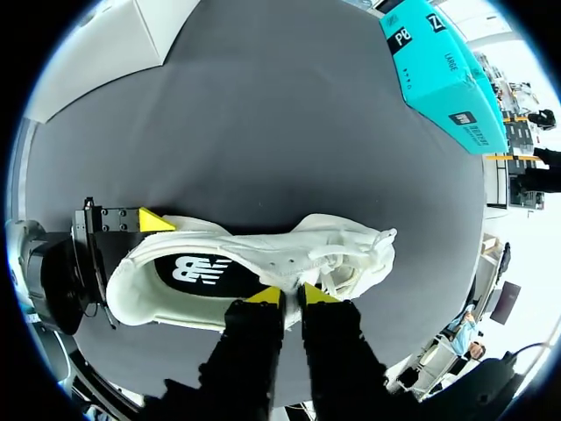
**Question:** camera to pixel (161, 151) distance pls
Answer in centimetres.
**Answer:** Estimated at 15.8 cm.

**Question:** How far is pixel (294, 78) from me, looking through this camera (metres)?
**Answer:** Around 0.190 m.

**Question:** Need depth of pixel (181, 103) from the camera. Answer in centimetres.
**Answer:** Roughly 15.5 cm.

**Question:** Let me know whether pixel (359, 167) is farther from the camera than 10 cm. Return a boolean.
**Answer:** True

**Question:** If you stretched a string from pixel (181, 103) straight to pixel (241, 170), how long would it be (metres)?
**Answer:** I'd say 0.117 m.

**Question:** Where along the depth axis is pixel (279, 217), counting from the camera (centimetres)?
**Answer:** That's 20.7 cm.

